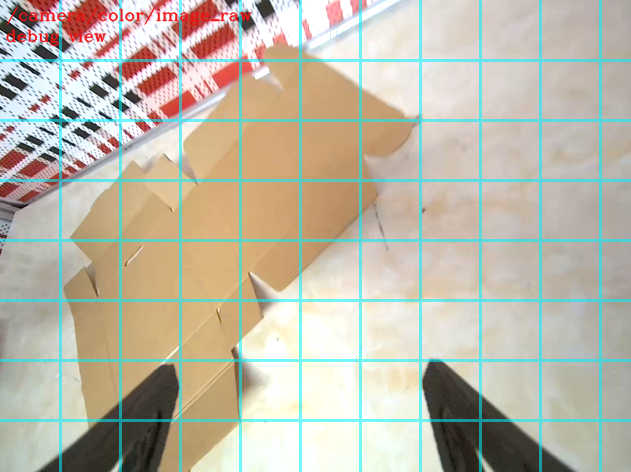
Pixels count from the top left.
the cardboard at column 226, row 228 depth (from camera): 29.0 cm
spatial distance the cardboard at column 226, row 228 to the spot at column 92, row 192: 33.1 cm
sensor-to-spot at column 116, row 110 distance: 42.6 cm
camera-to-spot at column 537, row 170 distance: 19.5 cm
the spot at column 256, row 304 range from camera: 24.7 cm
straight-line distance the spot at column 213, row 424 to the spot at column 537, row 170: 31.2 cm
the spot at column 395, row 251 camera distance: 21.5 cm
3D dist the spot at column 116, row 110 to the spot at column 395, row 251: 50.3 cm
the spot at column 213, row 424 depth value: 22.4 cm
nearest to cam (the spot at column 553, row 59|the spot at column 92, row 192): the spot at column 553, row 59
